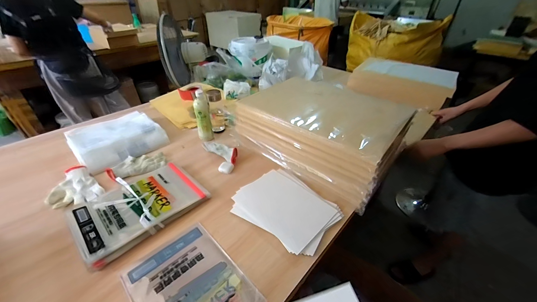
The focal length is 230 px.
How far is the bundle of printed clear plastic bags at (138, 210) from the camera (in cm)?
68.3
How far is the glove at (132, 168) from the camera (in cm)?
83.7
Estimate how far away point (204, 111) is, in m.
0.91
